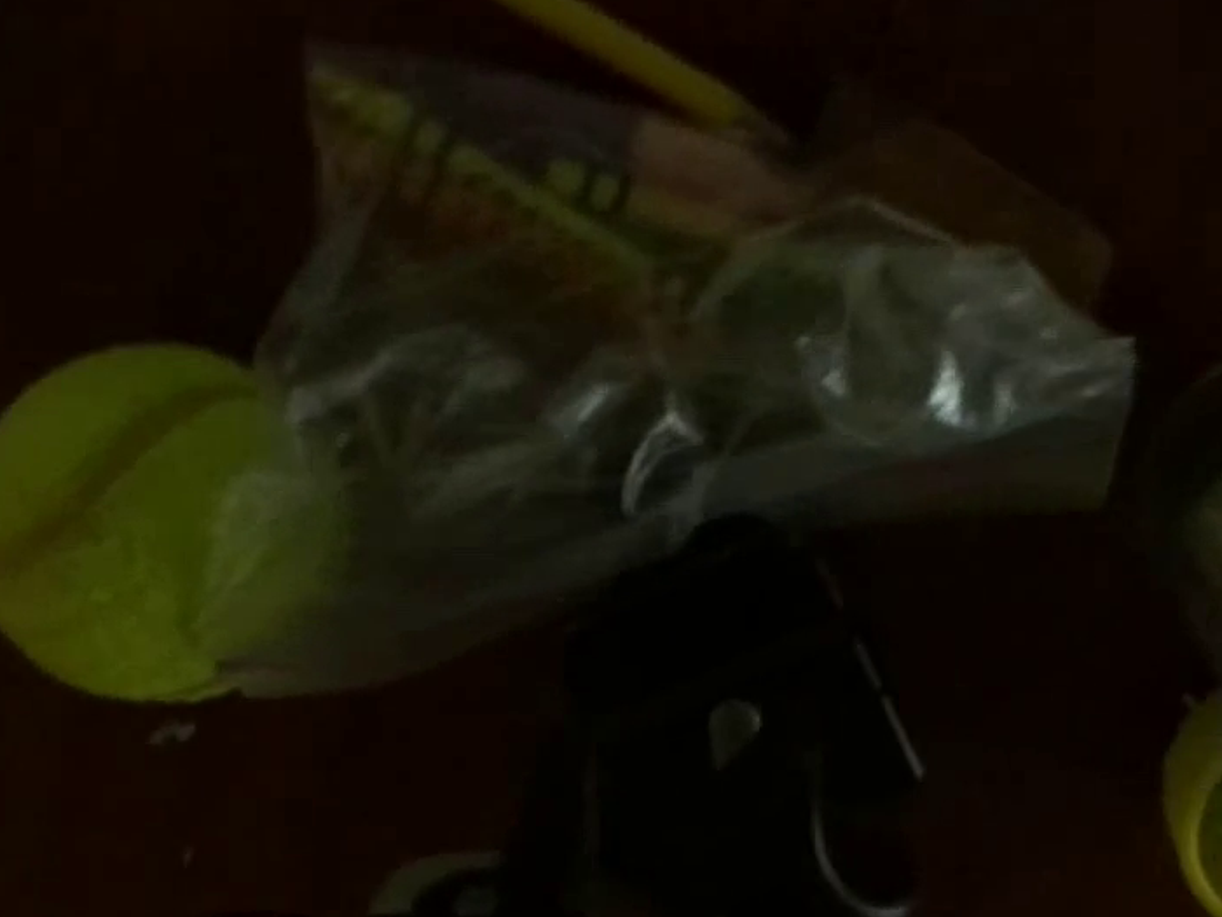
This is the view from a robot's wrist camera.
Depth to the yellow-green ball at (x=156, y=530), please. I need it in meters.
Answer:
0.215 m
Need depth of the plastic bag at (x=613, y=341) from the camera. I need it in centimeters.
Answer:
20.3 cm
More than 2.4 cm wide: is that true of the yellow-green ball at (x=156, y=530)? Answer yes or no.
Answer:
Yes
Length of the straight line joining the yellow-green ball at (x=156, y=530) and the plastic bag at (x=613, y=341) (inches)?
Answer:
3.3 in
